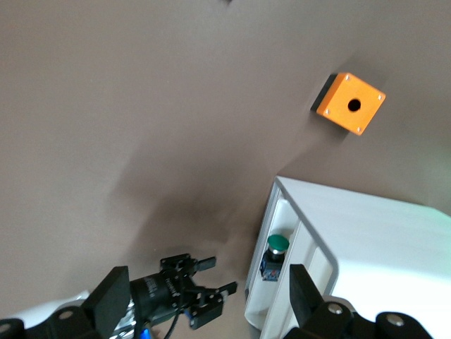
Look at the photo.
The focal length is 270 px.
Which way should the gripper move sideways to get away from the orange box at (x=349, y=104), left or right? left
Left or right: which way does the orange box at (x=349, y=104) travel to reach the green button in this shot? left
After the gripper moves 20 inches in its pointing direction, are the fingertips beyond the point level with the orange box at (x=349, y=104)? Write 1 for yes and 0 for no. 1
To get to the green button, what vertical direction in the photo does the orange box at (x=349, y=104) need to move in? down
